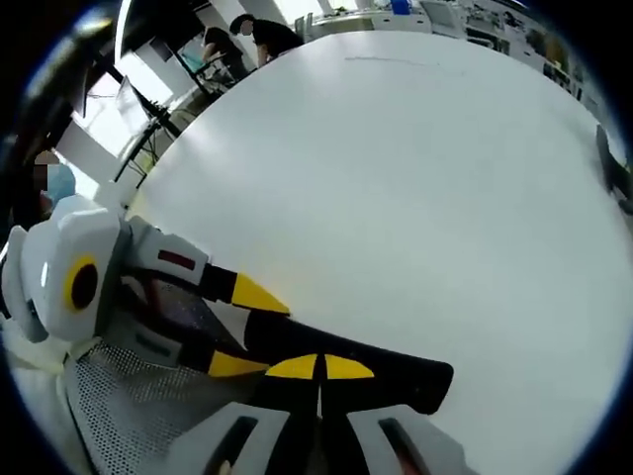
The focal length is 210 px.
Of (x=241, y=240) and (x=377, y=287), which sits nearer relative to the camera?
(x=377, y=287)

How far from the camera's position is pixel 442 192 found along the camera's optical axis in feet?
0.508

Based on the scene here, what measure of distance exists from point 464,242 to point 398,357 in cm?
10.1

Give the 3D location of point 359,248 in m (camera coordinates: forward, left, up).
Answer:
(0.163, -0.033, 0.005)

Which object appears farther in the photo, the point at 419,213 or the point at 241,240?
the point at 241,240

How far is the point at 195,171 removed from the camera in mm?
324

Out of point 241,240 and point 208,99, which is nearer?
point 241,240

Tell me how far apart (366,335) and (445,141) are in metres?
0.213

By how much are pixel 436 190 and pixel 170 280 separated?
0.216 metres

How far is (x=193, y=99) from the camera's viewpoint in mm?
1273

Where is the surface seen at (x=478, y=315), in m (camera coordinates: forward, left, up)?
(0.113, -0.115, -0.043)

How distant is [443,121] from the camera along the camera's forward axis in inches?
7.19

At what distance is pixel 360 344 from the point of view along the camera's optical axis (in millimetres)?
124

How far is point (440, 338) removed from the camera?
0.118m

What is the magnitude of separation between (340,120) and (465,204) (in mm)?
189

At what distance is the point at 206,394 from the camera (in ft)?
0.435

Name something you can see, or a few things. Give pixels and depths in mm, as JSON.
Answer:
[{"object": "knife", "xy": [401, 368], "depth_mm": 104}]

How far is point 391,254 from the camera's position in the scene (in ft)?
0.499
